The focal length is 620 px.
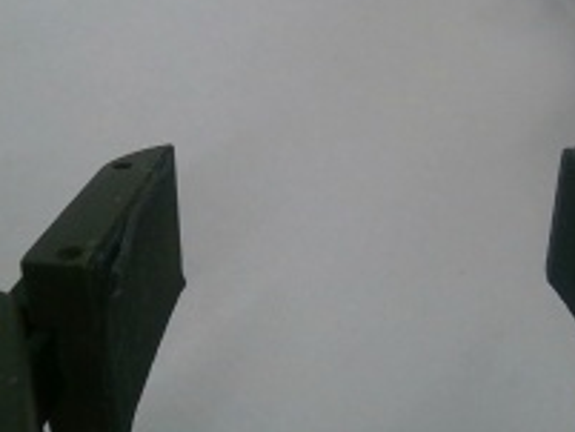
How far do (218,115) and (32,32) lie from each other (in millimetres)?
65

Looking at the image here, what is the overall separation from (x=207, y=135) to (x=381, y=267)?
73mm

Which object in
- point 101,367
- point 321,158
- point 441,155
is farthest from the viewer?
point 441,155

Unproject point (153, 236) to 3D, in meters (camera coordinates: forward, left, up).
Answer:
(0.093, 0.020, -0.003)

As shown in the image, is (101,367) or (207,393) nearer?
(101,367)

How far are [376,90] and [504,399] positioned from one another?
126mm

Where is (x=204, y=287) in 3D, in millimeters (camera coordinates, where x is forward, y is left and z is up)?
(182, 24, -21)

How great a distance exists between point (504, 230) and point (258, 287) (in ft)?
0.358

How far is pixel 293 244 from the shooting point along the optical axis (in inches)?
7.93

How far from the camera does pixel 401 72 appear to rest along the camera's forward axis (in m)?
0.263

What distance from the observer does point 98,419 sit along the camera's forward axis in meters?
0.079

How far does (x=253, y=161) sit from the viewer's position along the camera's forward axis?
0.690 feet

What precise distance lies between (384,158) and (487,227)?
0.159ft

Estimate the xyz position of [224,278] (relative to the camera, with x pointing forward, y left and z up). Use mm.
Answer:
(186, 18, -18)

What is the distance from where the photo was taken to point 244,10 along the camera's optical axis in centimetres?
24.3

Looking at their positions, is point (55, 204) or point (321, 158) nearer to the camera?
point (55, 204)

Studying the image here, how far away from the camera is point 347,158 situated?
0.748 feet

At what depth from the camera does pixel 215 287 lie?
0.184m

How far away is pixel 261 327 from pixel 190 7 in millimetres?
125

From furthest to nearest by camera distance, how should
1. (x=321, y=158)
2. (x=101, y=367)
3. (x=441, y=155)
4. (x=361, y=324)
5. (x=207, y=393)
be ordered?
(x=441, y=155) → (x=321, y=158) → (x=361, y=324) → (x=207, y=393) → (x=101, y=367)

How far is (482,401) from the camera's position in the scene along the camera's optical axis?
0.201m

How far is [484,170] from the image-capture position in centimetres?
25.5
